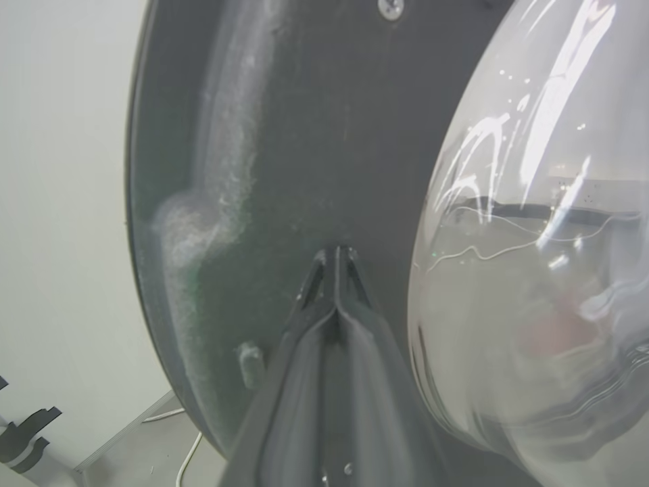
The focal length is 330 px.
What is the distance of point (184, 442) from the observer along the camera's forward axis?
0.84 metres

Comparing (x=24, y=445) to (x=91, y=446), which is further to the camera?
(x=91, y=446)

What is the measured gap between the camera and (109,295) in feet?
2.17

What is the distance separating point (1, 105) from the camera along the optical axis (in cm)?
46.8

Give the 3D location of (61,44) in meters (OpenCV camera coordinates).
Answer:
(-0.375, -0.282, 0.471)

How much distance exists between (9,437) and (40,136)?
21.20 inches

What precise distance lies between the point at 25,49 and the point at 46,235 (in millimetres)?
280

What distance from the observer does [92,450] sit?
2.438 feet

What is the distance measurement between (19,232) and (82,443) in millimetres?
475

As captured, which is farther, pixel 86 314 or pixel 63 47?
pixel 86 314

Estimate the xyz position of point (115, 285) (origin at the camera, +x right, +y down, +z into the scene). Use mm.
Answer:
(-398, 79, 660)

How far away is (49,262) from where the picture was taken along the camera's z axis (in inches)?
22.81

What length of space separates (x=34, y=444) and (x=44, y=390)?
0.11 metres

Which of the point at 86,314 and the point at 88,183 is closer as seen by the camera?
the point at 88,183

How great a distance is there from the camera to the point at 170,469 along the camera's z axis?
78.5 cm

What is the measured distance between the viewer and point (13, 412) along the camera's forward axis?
0.61 meters

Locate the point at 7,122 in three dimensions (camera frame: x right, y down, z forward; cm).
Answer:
(-45.3, -17.2, 47.9)

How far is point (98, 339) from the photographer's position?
0.68 m

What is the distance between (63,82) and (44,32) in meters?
0.07

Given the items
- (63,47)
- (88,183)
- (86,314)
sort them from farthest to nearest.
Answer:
1. (86,314)
2. (88,183)
3. (63,47)

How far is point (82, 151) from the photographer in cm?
53.3

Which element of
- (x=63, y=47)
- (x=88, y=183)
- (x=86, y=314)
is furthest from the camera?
(x=86, y=314)

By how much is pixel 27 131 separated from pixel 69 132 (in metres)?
0.05
